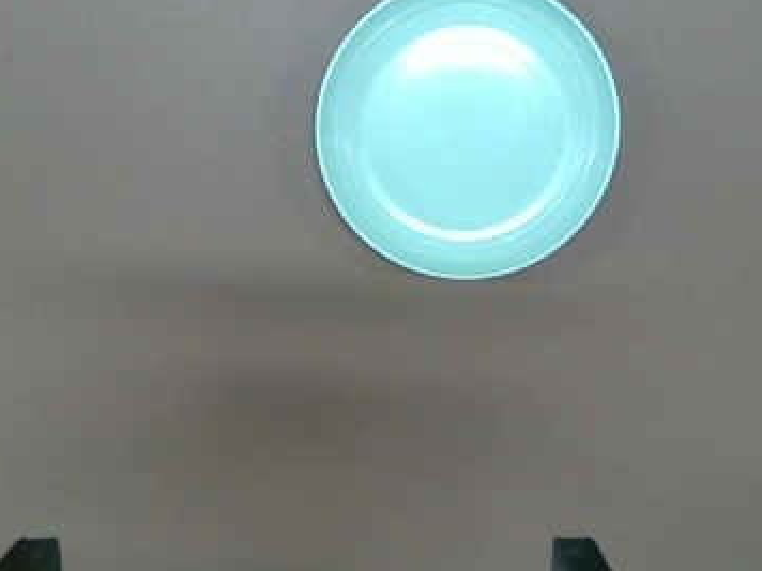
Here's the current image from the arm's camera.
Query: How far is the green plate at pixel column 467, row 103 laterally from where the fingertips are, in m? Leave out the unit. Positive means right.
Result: 0.080
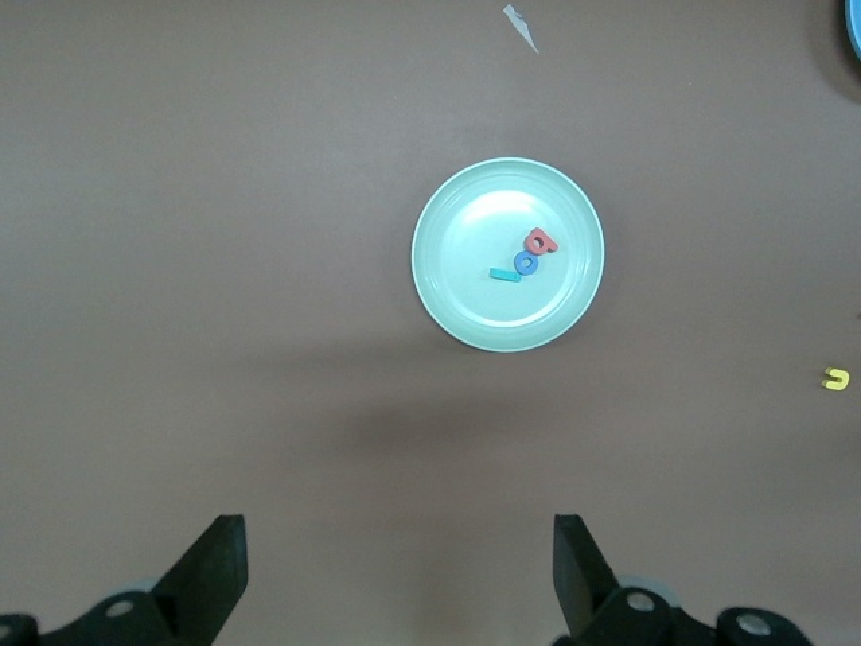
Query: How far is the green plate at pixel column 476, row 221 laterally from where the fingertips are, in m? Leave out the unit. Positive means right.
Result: 0.054
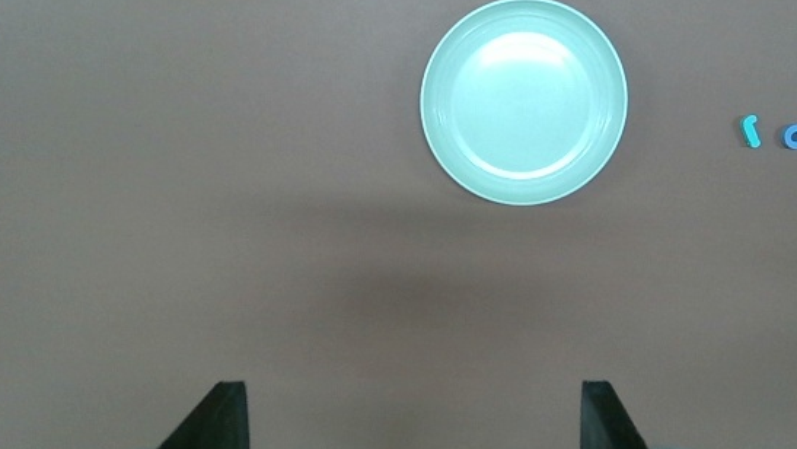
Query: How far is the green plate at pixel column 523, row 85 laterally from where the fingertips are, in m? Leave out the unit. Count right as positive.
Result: 0.080
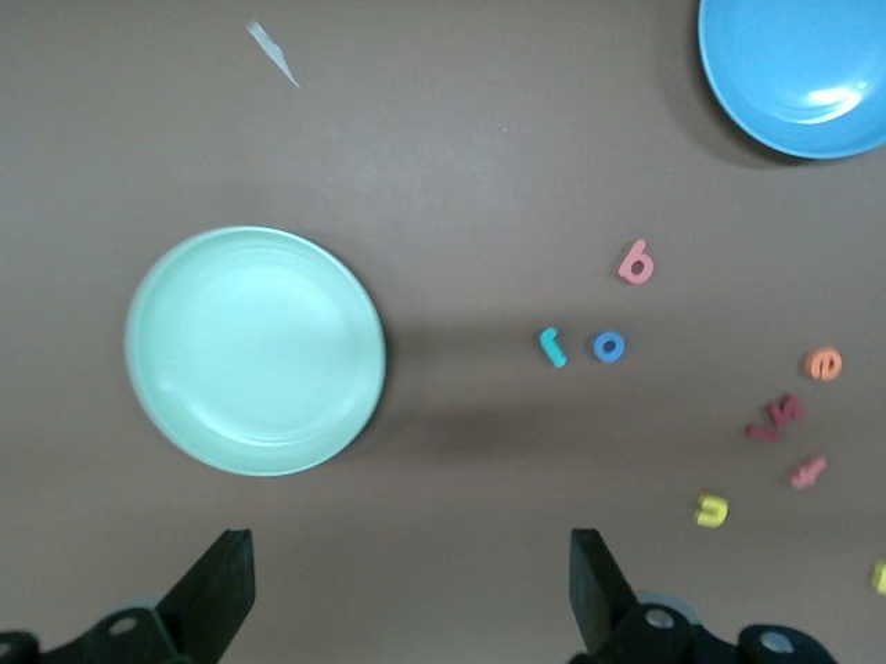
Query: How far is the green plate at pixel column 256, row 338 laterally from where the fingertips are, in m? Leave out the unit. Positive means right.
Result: -0.144
